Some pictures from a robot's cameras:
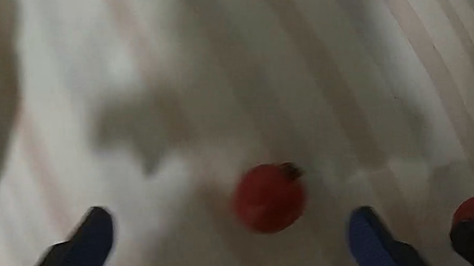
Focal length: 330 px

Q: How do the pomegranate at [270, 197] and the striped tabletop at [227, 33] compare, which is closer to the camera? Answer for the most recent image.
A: the pomegranate
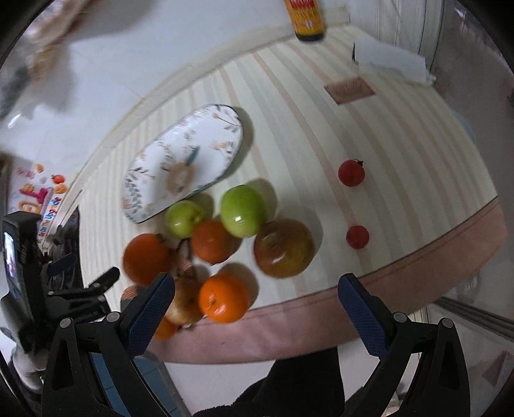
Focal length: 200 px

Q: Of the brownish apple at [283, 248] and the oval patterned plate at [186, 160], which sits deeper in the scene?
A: the oval patterned plate
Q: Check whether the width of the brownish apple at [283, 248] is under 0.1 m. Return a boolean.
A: true
